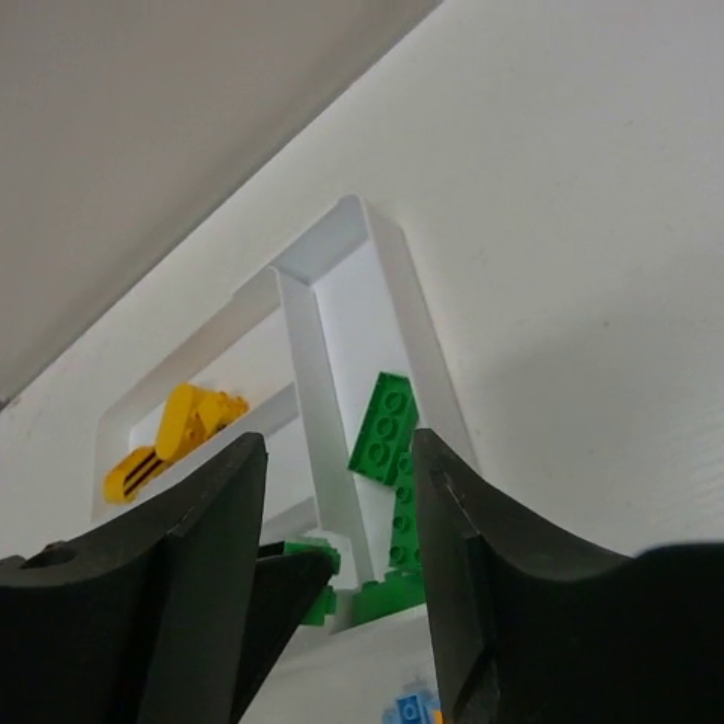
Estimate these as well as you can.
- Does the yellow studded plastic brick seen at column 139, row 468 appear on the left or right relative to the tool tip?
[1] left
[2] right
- [1] left
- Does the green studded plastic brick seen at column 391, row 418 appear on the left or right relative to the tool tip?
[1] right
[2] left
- [1] right
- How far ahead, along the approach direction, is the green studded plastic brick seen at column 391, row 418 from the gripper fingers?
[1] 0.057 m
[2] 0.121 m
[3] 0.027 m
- [2] 0.121 m
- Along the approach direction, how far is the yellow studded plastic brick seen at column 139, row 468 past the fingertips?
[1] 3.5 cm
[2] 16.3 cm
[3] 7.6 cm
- [2] 16.3 cm
